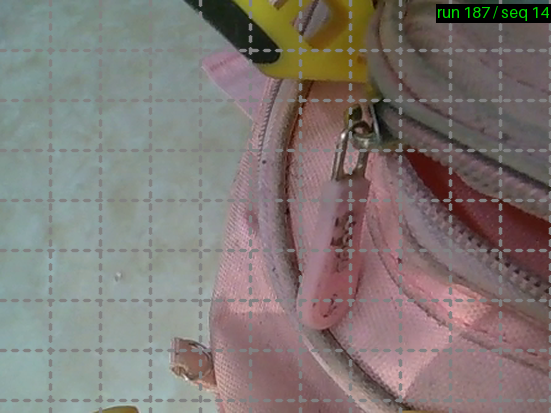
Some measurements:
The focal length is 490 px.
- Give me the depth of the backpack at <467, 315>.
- 8.2 cm
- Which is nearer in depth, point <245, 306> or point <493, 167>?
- point <493, 167>
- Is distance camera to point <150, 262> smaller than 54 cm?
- yep
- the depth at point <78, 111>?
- 29.4 cm
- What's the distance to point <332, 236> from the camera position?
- 8.5 cm
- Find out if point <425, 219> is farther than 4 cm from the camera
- yep
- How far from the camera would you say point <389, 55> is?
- 8.1 cm
